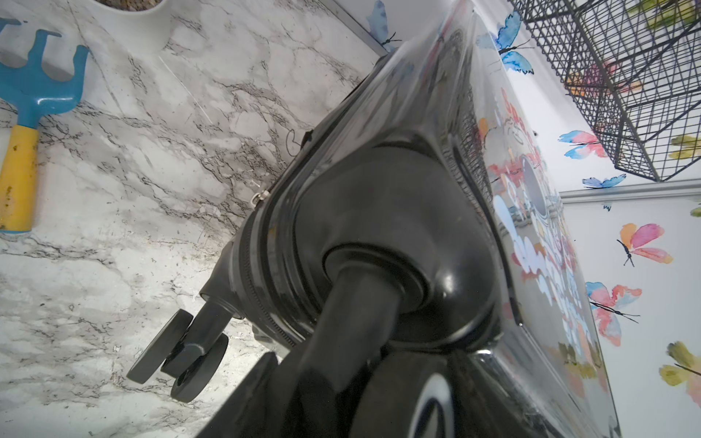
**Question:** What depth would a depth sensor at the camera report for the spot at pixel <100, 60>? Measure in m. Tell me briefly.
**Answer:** 0.291m, roughly.

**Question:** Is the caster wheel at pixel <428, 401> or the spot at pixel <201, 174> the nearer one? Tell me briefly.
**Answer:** The caster wheel at pixel <428, 401>, I think.

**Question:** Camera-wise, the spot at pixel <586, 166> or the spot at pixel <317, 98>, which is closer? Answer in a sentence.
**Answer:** The spot at pixel <317, 98> is closest.

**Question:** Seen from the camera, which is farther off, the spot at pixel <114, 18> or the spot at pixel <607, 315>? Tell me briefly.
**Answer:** The spot at pixel <607, 315>.

